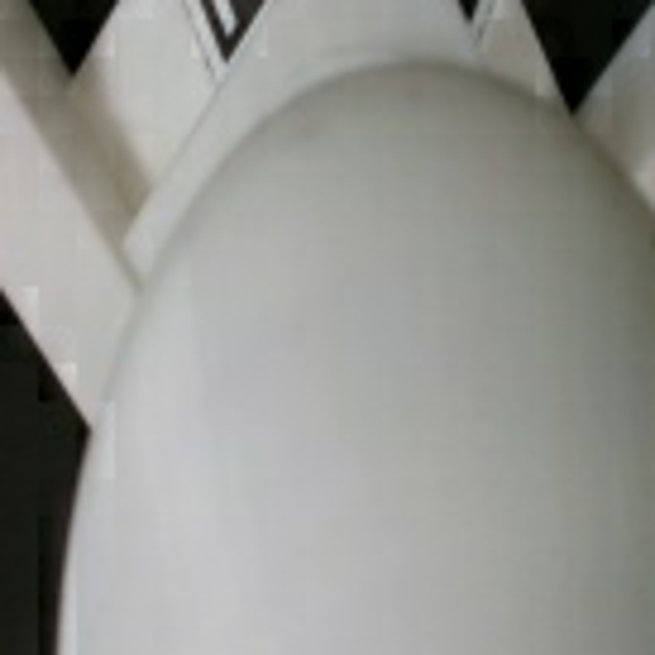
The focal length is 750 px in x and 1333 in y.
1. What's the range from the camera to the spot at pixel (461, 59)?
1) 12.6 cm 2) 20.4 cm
1
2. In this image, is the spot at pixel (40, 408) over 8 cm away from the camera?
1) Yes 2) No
1
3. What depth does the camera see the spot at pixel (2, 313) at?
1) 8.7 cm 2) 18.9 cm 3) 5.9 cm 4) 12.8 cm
2
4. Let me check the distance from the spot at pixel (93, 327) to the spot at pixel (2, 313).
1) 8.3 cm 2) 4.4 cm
2
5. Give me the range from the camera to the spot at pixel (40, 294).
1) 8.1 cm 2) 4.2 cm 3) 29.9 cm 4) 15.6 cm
4
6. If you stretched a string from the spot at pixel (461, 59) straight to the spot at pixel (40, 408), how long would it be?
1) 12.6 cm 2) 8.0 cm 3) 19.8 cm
1
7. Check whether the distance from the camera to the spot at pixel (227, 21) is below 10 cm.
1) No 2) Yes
1
